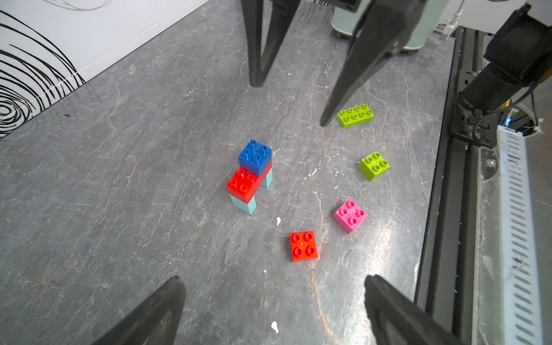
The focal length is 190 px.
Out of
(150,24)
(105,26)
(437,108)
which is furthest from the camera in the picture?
(150,24)

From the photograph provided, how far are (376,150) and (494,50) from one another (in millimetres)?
221

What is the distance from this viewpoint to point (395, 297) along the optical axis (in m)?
0.075

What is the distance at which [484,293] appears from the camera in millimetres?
233

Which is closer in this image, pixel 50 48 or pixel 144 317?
pixel 144 317

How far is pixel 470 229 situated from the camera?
0.271 metres

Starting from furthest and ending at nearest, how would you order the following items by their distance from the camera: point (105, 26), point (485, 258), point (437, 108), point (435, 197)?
point (105, 26), point (437, 108), point (435, 197), point (485, 258)

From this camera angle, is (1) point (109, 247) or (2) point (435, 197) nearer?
(1) point (109, 247)

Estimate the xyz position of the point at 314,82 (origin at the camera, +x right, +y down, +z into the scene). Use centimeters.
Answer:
(9.0, -19.1, 42.8)

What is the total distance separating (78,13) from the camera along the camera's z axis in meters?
0.412

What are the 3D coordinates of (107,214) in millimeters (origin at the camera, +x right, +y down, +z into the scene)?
(-249, 56, 287)

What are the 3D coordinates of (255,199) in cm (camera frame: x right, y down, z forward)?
(-2.9, 3.8, 29.7)

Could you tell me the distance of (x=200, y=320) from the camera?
22.5 centimetres

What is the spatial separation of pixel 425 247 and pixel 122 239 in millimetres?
417

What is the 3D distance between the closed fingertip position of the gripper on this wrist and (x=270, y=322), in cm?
17.1

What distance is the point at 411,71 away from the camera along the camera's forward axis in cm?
44.4

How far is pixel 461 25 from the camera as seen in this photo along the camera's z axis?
53.1 centimetres

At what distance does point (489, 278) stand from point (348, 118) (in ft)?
0.932

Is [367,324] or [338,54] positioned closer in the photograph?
[367,324]

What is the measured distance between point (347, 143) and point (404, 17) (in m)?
0.266

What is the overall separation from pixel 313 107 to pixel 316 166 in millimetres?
131

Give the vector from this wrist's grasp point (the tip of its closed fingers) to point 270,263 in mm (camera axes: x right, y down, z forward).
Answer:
(-4, 60, 159)

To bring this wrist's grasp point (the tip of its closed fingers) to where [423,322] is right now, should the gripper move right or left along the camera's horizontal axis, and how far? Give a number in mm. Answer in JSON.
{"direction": "right", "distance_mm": 49}

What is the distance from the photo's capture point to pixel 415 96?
404 millimetres

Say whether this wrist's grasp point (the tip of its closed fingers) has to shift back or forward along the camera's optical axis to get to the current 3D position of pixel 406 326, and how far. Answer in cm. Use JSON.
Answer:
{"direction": "back", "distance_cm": 2.9}

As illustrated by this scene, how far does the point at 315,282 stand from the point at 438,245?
178 mm

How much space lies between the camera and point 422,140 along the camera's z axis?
35.0cm
